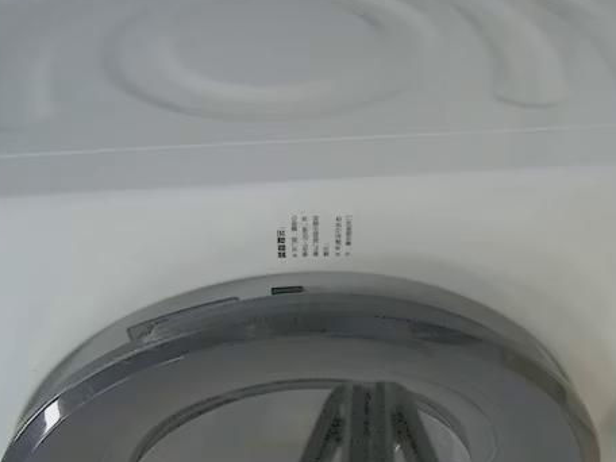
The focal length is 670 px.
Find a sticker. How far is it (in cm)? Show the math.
Pixel: (316, 237)
Opposite edges: (274, 237), (354, 234)
Span in pixels = √((354 − 274)² + (237 − 234)²) = 80 px
Actual span ≈ 4.9 cm
Depth = focal length × actual span / span in pixels = 670 × 4.9 / 80 = 41.0 cm
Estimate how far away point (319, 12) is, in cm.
62.2
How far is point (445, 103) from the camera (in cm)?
47.3
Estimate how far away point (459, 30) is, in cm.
59.5
